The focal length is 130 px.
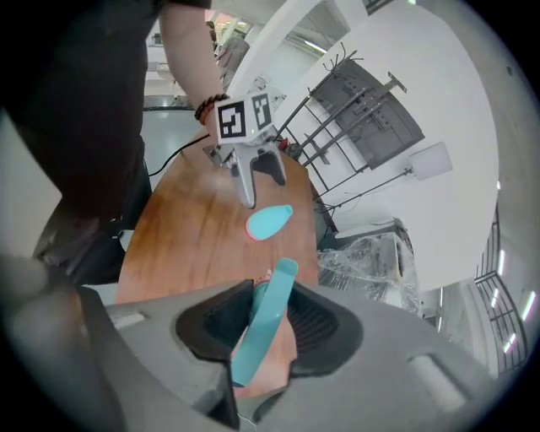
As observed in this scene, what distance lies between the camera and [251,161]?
0.673ft

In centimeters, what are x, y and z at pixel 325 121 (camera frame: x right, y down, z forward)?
(54.7, -98.0, 107.4)

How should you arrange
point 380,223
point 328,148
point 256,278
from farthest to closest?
point 328,148 → point 380,223 → point 256,278

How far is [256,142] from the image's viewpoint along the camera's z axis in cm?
19.3

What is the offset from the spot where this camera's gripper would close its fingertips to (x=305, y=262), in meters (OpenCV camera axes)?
(0.131, 0.113, 0.335)

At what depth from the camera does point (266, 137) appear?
0.647ft

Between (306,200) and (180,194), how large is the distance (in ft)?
1.641

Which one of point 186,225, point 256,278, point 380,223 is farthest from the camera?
point 380,223

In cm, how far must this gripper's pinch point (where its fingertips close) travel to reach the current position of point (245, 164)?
16.9

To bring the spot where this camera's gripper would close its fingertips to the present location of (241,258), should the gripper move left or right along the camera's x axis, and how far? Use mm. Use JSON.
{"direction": "left", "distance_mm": 73}

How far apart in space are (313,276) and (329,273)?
0.748 feet

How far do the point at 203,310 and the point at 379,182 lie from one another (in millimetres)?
1664

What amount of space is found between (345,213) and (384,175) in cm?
67.1

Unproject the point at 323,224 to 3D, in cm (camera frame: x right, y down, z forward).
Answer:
(73.2, 10.9, 173.3)

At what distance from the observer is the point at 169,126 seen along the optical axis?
1.085 m

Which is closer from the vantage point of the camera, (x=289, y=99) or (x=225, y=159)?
(x=225, y=159)

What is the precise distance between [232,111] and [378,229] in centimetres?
147.6

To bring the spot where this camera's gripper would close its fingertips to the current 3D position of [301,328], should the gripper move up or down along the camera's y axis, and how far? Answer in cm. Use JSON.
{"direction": "down", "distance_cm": 3.1}

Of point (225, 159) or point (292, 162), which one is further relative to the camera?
point (292, 162)

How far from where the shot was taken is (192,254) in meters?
0.260

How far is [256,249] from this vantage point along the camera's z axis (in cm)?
35.7

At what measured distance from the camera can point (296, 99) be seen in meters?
1.492

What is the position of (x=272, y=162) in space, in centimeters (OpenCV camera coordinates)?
(0.0, -11.8, 26.2)

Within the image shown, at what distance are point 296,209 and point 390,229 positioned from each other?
3.508ft

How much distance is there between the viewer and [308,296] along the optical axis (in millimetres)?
73

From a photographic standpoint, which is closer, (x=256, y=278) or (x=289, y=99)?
(x=256, y=278)

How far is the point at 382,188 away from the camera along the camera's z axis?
3.666ft
